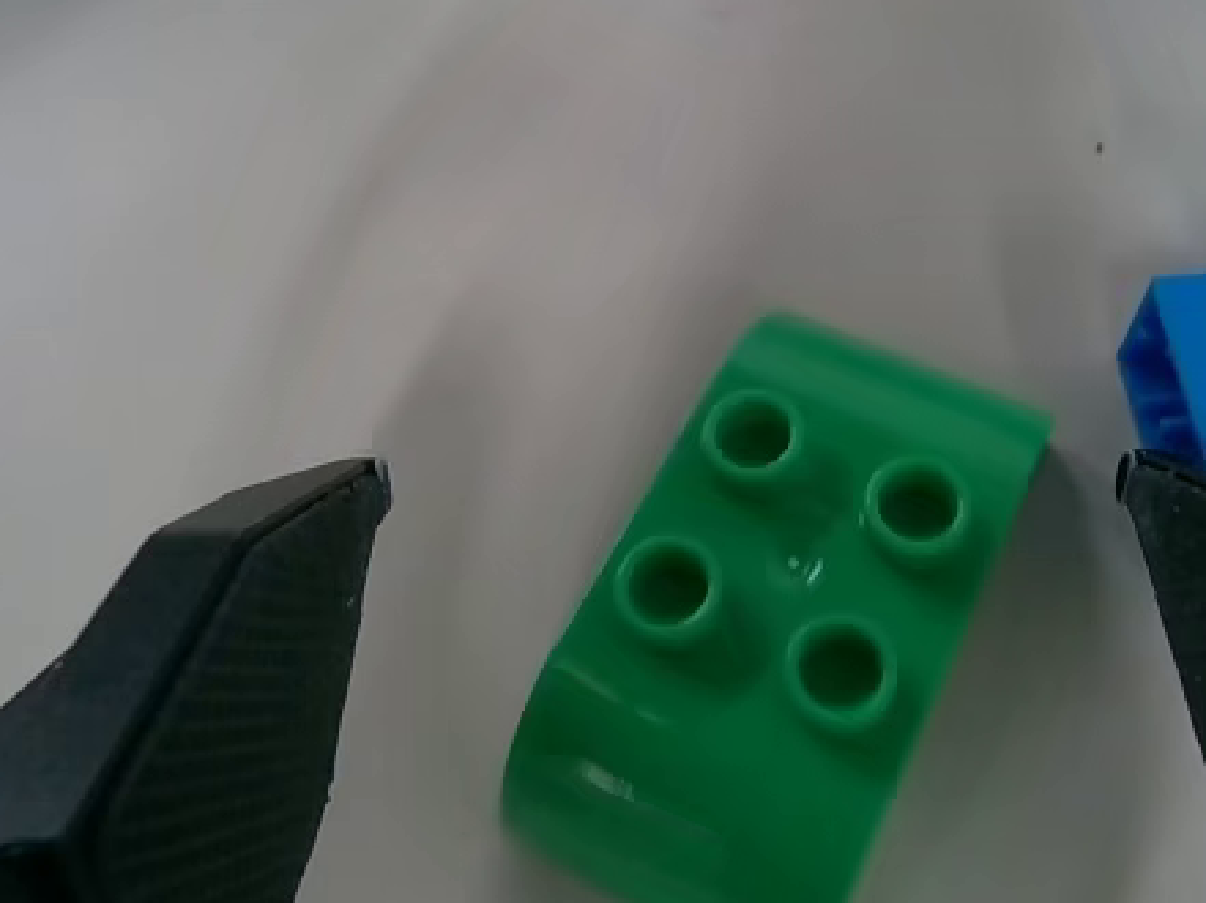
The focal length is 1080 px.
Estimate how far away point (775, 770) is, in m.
0.086
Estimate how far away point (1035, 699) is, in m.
0.098
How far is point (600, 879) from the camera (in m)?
0.090
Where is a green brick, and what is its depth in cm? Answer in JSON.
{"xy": [778, 789], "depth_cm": 8.5}
